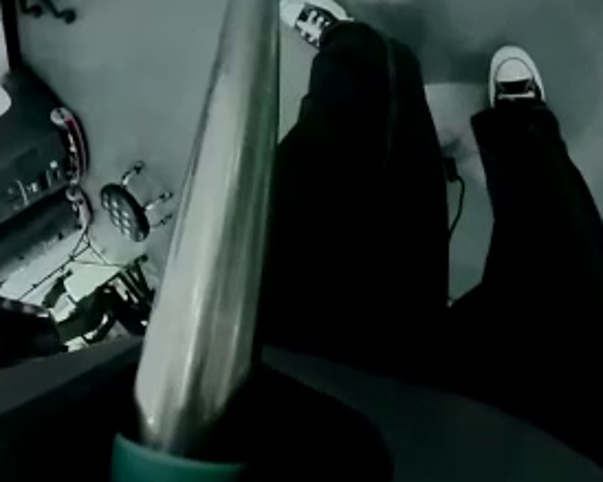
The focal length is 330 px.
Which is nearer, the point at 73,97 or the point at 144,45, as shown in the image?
the point at 144,45

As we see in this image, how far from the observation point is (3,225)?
1.646 m

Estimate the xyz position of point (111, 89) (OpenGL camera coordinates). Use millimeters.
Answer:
(-798, 649, -1163)

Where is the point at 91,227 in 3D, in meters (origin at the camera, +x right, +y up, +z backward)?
(-1.702, 0.049, -2.381)

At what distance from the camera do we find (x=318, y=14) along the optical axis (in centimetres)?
63.4

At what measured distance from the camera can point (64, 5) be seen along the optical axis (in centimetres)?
92.6

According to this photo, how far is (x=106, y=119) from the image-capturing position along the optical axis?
1330 millimetres

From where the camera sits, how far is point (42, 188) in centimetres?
153.7

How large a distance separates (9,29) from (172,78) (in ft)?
4.256

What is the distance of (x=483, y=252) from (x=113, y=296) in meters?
2.253

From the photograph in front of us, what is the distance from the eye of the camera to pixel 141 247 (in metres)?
2.067

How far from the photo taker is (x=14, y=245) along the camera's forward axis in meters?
1.794

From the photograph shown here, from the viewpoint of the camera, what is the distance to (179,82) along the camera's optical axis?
0.988 metres

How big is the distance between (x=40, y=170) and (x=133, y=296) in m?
1.219

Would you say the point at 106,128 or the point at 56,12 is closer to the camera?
the point at 56,12

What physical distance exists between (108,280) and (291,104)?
2.265m
